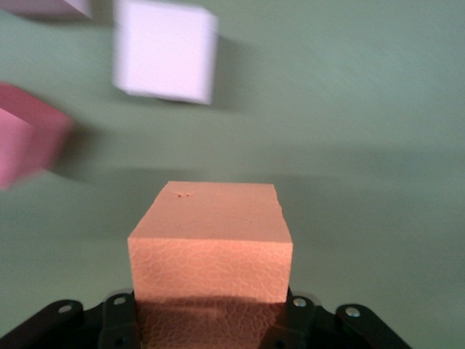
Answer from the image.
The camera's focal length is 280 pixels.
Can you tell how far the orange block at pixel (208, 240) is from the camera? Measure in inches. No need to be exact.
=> 4 in.
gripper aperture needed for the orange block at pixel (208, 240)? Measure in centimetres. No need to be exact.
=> 6 cm.
